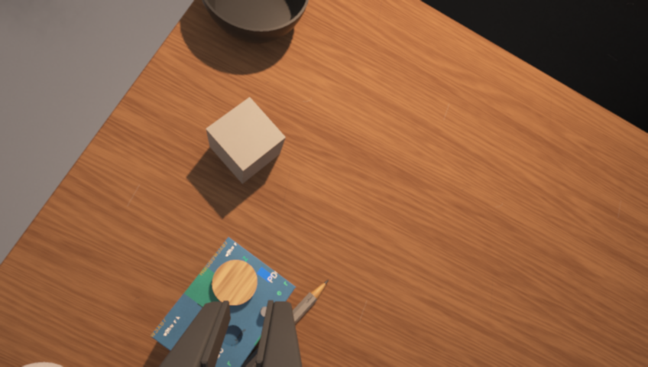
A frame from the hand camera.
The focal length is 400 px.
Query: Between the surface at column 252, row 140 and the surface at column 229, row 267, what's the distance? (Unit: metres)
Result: 0.105
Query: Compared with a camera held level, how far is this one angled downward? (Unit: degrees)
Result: 72
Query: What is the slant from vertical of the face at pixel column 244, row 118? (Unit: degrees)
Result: 90
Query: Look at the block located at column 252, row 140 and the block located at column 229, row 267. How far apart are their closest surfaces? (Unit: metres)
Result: 0.054
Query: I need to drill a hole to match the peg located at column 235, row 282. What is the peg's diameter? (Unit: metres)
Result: 0.030
